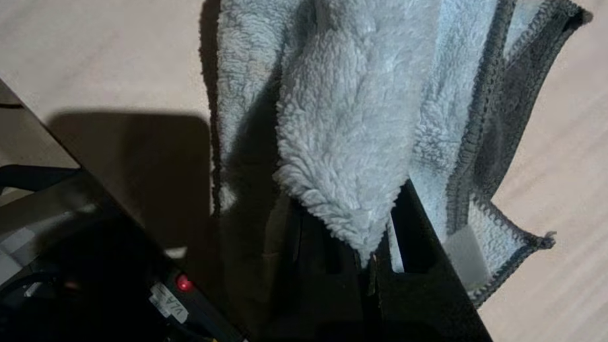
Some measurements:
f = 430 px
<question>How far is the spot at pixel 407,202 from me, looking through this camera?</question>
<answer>9.8 centimetres</answer>
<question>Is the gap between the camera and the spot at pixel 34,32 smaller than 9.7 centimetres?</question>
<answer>No</answer>
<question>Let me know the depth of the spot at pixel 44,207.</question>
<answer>68.9 centimetres</answer>
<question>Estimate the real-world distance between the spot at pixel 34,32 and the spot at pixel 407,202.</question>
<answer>13.3 centimetres</answer>
